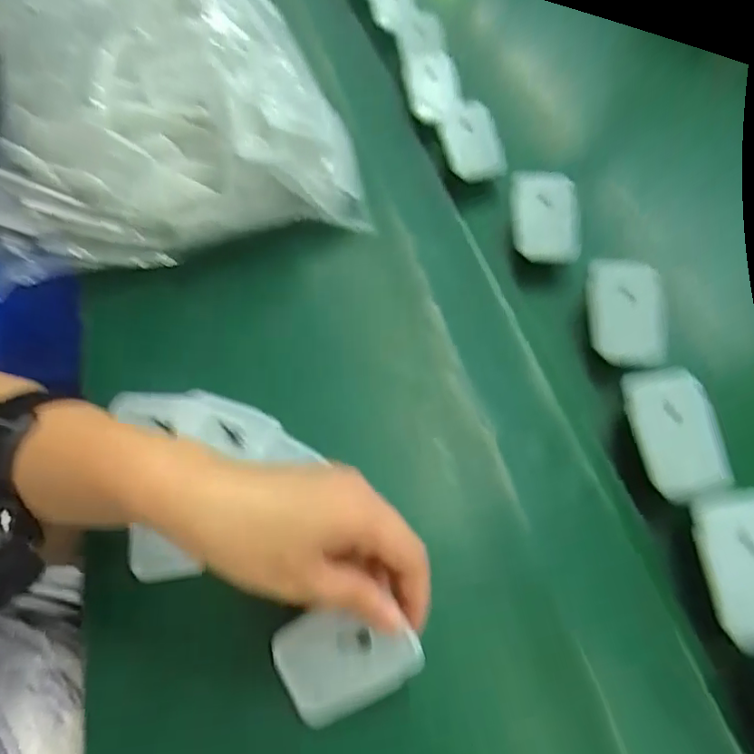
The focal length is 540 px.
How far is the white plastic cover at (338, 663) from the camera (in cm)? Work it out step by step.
Endpoints: (288, 695), (415, 632)
Actual size ≈ 6.8 cm
Apparent size = √((415 - 288)² + (695 - 632)²) = 142 px
Depth = focal length · actual size / apparent size = 540 · 6.8 / 142 = 25.9 cm
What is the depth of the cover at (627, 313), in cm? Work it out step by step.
Endpoints: (627, 259), (627, 368)
Actual size ≈ 7.0 cm
Apparent size = 368 - 259 = 109 px
Depth = focal length · actual size / apparent size = 540 · 7.0 / 109 = 34.7 cm
